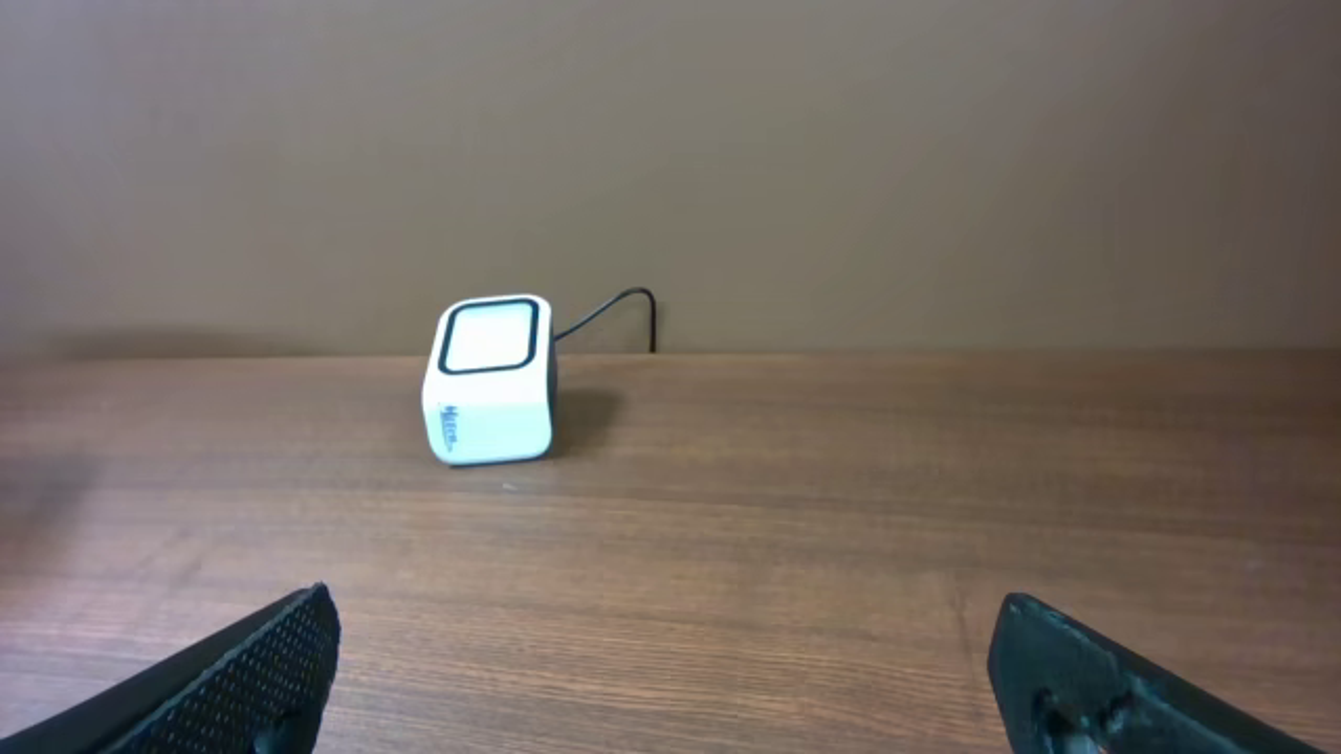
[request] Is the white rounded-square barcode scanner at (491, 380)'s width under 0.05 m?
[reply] No
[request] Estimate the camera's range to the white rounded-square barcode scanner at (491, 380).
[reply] About 48.1 cm
